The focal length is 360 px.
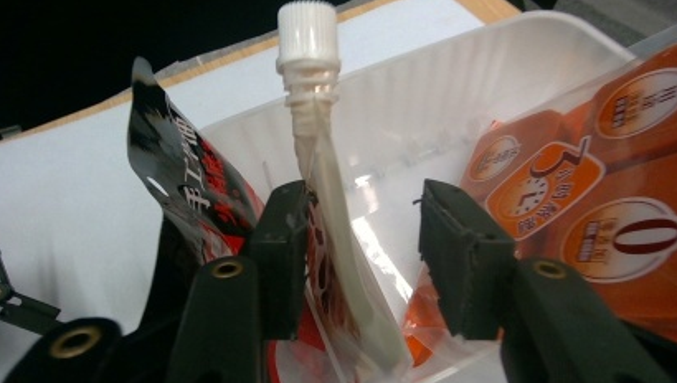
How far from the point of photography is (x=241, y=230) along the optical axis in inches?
4.93

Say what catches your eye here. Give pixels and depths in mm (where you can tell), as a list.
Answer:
- clear plastic tub (446, 98)
- orange packet (580, 197): 145 mm
- dark red-printed packet (184, 197): 111 mm
- spouted pouch (340, 215)

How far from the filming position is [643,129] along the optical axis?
0.460ft

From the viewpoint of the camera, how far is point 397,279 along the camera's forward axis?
228mm

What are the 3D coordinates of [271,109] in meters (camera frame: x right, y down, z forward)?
(-0.035, -0.043, 0.187)

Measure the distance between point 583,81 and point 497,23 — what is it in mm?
59

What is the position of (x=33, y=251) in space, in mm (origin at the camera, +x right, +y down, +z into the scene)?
(-224, 44, 260)

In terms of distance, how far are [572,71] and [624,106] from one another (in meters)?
0.070

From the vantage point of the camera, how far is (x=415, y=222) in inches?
9.70

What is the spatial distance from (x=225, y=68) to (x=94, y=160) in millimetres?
142

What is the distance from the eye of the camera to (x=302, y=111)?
83 mm

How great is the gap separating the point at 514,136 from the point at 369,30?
0.204 meters

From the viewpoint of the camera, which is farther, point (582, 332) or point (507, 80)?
point (507, 80)

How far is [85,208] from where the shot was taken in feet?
0.903

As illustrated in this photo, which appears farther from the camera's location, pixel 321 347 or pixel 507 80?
pixel 507 80

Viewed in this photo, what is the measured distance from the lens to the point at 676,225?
0.108 m

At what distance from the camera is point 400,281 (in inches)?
8.96

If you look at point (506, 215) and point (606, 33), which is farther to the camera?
point (606, 33)
